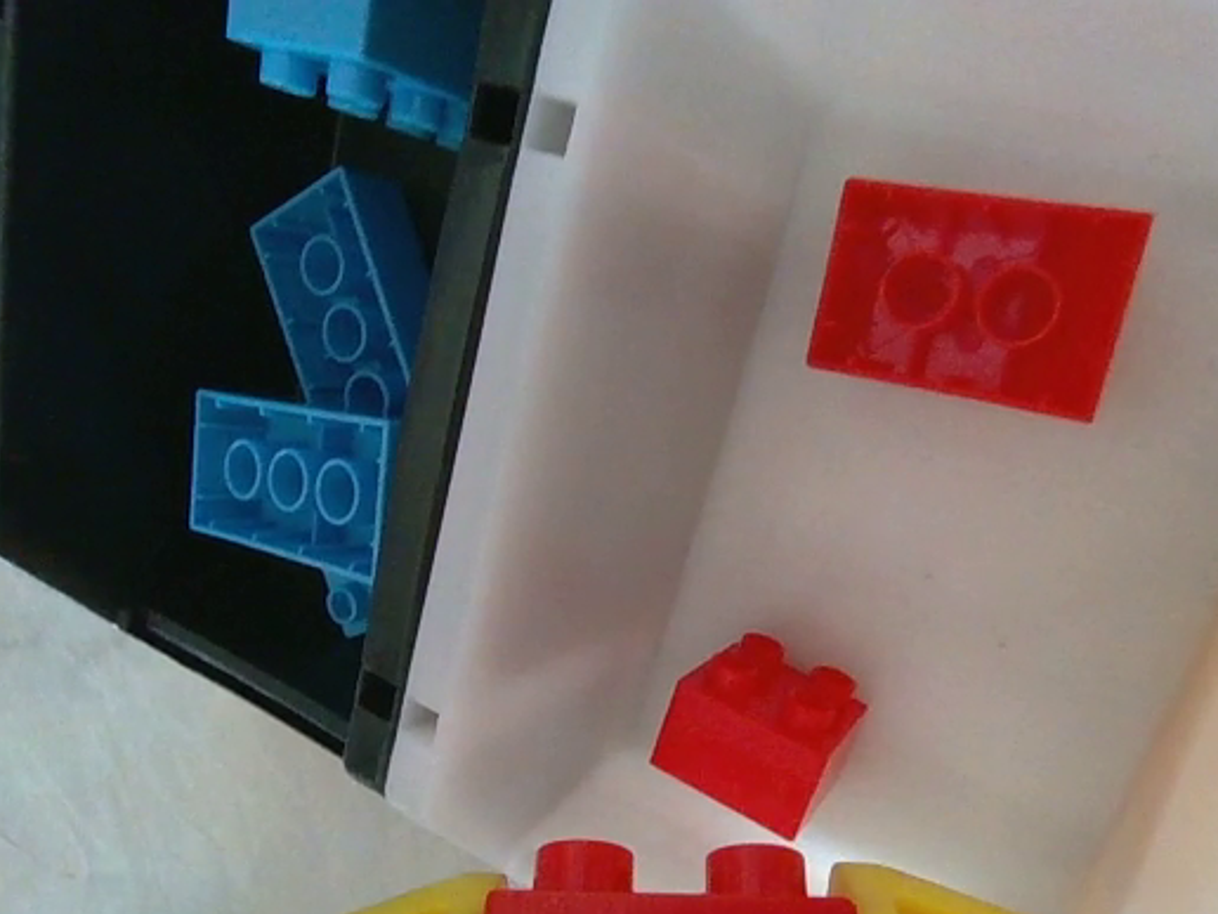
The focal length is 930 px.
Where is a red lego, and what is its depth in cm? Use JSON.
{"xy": [957, 294], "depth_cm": 14.8}
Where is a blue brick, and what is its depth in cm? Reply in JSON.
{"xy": [343, 260], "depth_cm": 20.4}
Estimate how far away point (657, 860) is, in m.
0.218
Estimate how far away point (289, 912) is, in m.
0.294
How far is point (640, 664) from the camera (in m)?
0.202
